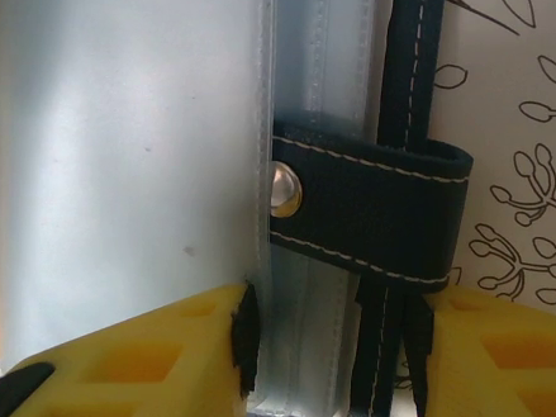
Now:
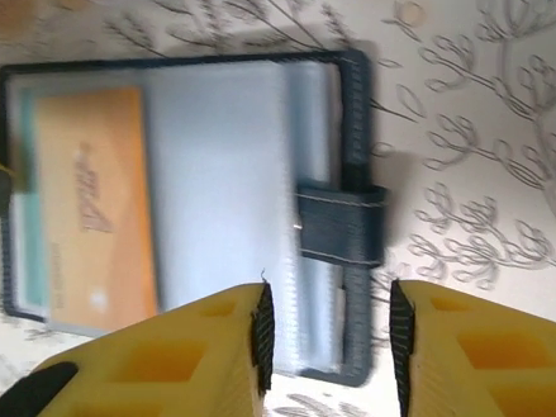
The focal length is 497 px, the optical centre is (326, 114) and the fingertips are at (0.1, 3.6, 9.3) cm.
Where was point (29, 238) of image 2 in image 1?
out of view
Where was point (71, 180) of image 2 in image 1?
out of view
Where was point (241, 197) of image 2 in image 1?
[174, 135]
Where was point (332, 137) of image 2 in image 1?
[373, 48]
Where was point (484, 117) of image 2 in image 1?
out of view
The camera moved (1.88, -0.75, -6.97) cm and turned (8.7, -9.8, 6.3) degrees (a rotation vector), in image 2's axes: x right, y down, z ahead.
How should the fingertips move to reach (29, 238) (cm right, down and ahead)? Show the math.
Match in image 1: out of view, so can't triangulate
Depth ≈ 18.9 cm
Right of the camera ≈ -11.5 cm
Down from the camera ≈ 4.8 cm
Offset = (right, down, depth) - fingertips = (-11.5, 4.8, 18.9) - (0.1, 3.6, 9.3) = (-11.6, 1.2, 9.6) cm
If I closed now, would that point be between the fingertips? no
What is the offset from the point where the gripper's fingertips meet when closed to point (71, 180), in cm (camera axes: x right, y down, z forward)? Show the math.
Match in image 1: out of view, so can't triangulate
Depth ≈ 18.0 cm
Right of the camera = (x - centre x) × depth / focal length = (71 - 326) × 18.0 / 497 = -9.2 cm
Down from the camera = (y - centre y) × depth / focal length = (180 - 114) × 18.0 / 497 = 2.4 cm
Offset = (right, down, depth) - fingertips = (-9.2, 2.4, 18.0) - (0.1, 3.6, 9.3) = (-9.3, -1.2, 8.7) cm
If I closed now, would that point be between the fingertips? no
